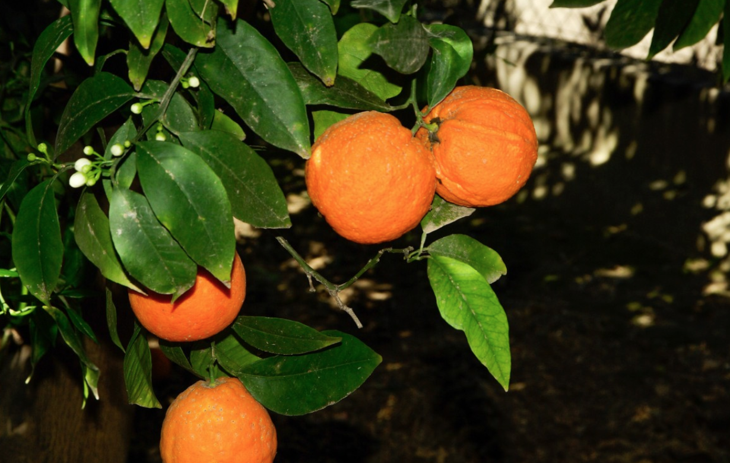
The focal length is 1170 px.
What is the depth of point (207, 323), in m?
0.663
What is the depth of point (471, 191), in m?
0.662
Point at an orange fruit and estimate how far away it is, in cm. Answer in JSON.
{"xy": [371, 178], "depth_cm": 63.5}
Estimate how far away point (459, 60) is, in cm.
64.6
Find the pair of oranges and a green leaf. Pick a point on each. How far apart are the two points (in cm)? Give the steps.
Pair of oranges: at (421, 164), depth ~ 64.8 cm
Green leaf: at (311, 376), depth ~ 70.0 cm
Difference across the image ~ 13.9 cm
Depth difference = 70.0 - 64.8 = 5.2 cm
Straight-line distance = sqrt(difference across the image**2 + depth difference**2) = sqrt(13.9**2 + 5.2**2) = 14.8 cm
